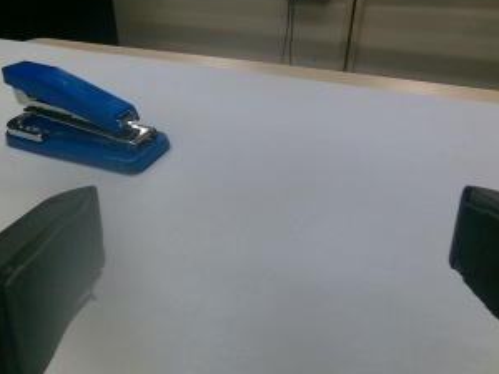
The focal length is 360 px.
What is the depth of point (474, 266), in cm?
8.2
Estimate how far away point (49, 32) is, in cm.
106.8
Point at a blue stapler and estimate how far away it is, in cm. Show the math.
Position in the image: (77, 125)
Opposite edges: (73, 160), (91, 83)
Size in the image = sqrt((91 - 73)^2 + (160 - 83)^2) = 79 px
Actual size: about 5.8 cm
Distance = focal length * actual size / size in the image = 360 * 5.8 / 79 = 26.4 cm
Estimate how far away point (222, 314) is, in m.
0.162
